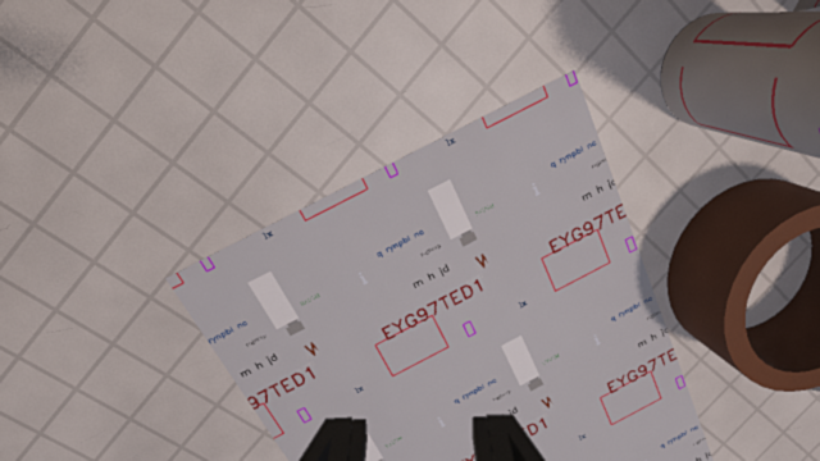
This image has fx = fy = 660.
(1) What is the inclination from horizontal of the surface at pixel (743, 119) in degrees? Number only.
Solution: 90
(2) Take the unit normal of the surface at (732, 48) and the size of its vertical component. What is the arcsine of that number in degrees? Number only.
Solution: 0
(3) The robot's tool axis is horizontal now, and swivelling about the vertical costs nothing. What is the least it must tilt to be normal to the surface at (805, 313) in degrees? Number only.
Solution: 0
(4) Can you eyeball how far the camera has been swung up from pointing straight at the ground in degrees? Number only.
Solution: 21
